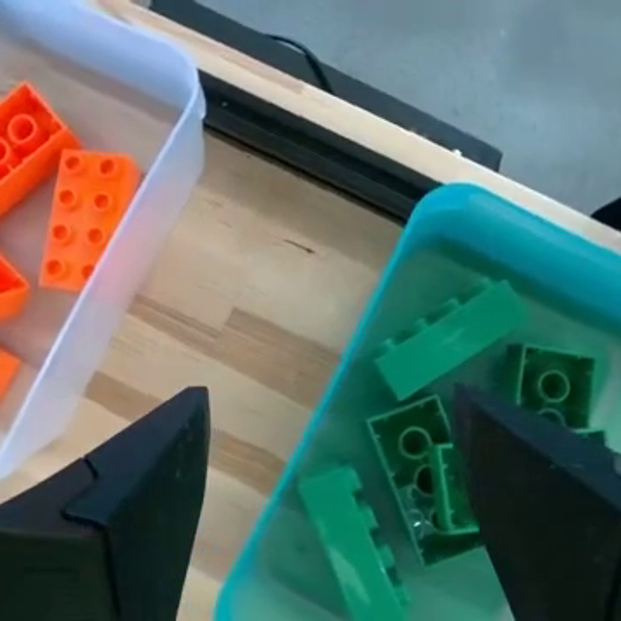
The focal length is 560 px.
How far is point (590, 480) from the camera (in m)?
0.066
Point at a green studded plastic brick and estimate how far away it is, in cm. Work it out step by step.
Pixel: (551, 373)
Edge pixels: (504, 378), (593, 394)
Apparent size = sqrt((593 - 504)^2 + (394 - 378)^2) = 90 px
Real size ≈ 3.6 cm
Distance = focal length * real size / apparent size = 560 * 3.6 / 90 = 22.4 cm
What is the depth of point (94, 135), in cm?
27.3
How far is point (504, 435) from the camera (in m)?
0.083
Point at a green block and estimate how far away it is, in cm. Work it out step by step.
Pixel: (463, 328)
Edge pixels: (384, 376), (517, 293)
Apparent size = sqrt((517 - 384)^2 + (376 - 293)^2) = 157 px
Real size ≈ 6.6 cm
Distance = focal length * real size / apparent size = 560 * 6.6 / 157 = 23.5 cm
